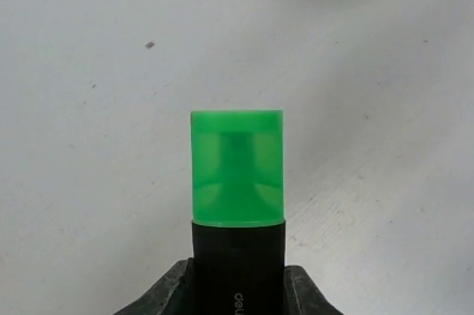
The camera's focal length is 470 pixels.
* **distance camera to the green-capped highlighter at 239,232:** 13.5 centimeters
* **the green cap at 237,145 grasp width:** 2.6 centimeters
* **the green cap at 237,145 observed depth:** 13.1 centimeters
